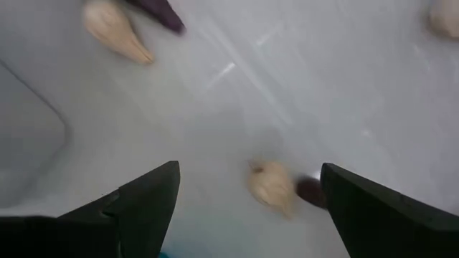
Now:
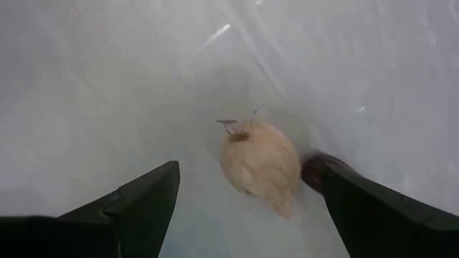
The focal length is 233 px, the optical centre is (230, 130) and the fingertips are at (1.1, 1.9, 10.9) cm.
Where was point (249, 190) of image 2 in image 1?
[266, 201]
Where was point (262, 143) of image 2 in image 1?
[271, 173]
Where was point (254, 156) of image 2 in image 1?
[267, 181]
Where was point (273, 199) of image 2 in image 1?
[280, 206]
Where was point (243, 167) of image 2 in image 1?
[261, 187]
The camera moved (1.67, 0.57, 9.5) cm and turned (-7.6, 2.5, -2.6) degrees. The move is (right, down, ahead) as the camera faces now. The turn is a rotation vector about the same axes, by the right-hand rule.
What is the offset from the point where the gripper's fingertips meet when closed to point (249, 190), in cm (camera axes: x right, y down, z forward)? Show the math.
Same point in image 1: (266, 201)
Lens distortion: small
Corrected for the turn = (266, 201) rotated by (7.6, -2.5, 2.6) degrees = (252, 169)
Parallax in y = 169 - 190 = -21 px
Pixels from centre = 169 - 130 = 39 px
Depth = (focal length * move down - pixels from centre * move ahead) / parallax = (233 * 0.57 - 39 * 9.5) / (-21) = (132.81 - 370.5) / (-21) = -237.69 / (-21) = 11.3 cm
Right of the camera = (x - centre x) * depth / focal length = (249 - 230) * 11.3 / 233 = 0.9 cm
Down from the camera = (y - centre y) * depth / focal length = (190 - 130) * 11.3 / 233 = 2.9 cm
From the fingertips = (right, down, depth) - fingertips = (0.9, 2.9, 11.3) - (1.1, 1.9, 10.9) = (-0.2, 1.0, 0.4) cm
Would closing now pinch that exact spot? maybe
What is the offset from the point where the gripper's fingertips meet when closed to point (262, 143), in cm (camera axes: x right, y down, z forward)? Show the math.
Same point in image 1: (271, 173)
Lens distortion: small
Corrected for the turn = (271, 173) rotated by (7.6, -2.5, 2.6) degrees = (259, 143)
Parallax in x = 259 - 262 = -3 px, too small to triangulate
Depth ~ 11.5 cm
Right of the camera = (x - centre x) * depth / focal length = (262 - 230) * 11.5 / 233 = 1.6 cm
Down from the camera = (y - centre y) * depth / focal length = (143 - 130) * 11.5 / 233 = 0.6 cm
From the fingertips = (right, down, depth) - fingertips = (1.6, 0.6, 11.5) - (1.1, 1.9, 10.9) = (0.5, -1.3, 0.6) cm
Would closing now pinch that exact spot? maybe
